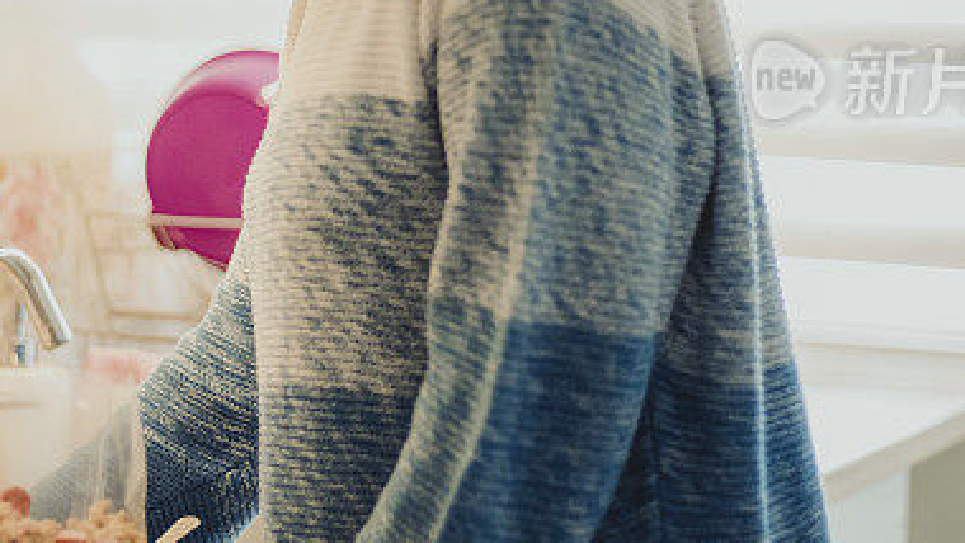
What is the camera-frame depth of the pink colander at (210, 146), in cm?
193.7
